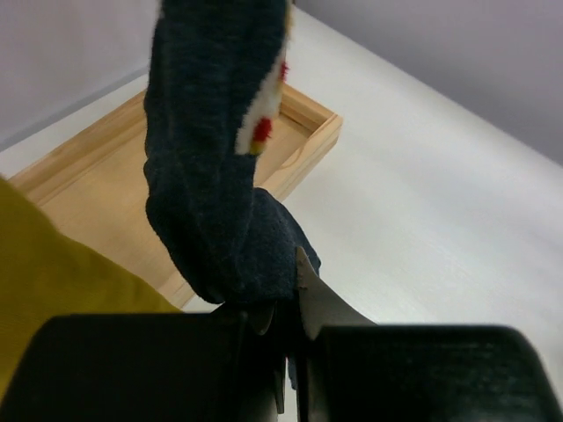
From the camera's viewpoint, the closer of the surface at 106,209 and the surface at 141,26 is the surface at 106,209.
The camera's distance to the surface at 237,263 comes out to 3.6 inches.
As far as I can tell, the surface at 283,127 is 20.1 inches from the camera.
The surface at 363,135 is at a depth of 20.6 inches.
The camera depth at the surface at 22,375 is 1.3 inches.
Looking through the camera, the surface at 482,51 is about 21.5 inches away.
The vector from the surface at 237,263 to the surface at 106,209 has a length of 15.4 inches.
